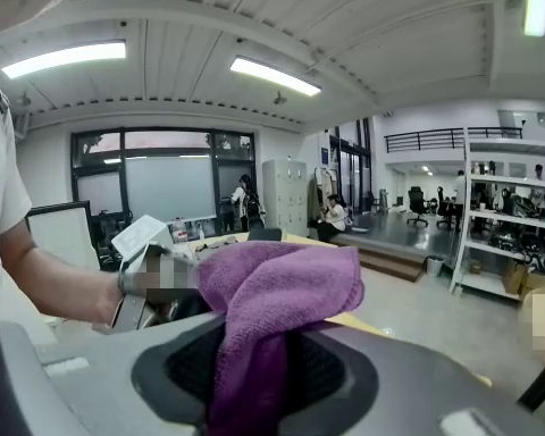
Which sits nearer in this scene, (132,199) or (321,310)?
(321,310)

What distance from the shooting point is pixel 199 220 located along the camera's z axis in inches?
122.82

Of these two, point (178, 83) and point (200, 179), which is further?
point (200, 179)

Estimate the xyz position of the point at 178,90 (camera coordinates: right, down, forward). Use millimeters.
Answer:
(-1348, -1950, 2066)

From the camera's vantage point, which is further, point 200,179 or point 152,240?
point 200,179

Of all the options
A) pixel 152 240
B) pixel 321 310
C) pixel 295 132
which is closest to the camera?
pixel 321 310

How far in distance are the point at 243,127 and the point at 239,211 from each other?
171.2 cm

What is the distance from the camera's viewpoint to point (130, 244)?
6.92 inches

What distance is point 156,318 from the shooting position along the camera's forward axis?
0.148 m

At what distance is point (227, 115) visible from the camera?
291.2 centimetres

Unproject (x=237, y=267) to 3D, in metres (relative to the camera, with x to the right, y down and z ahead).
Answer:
(-0.020, 0.028, 0.094)

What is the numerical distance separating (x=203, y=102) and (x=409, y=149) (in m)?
7.636

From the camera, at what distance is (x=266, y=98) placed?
271.2cm

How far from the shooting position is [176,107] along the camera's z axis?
2.390 meters

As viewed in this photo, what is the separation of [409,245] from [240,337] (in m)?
3.603

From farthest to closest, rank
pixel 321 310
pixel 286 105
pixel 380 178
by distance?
pixel 380 178
pixel 286 105
pixel 321 310

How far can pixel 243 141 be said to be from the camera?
3516 millimetres

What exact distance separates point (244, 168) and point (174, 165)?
1420mm

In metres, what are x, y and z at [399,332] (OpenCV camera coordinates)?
(1.195, 1.017, 1.215)

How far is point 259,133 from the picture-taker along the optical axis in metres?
3.438

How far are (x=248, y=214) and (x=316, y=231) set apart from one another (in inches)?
70.35

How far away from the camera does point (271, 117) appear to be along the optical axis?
343.0cm

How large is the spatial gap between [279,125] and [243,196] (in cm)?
184.8
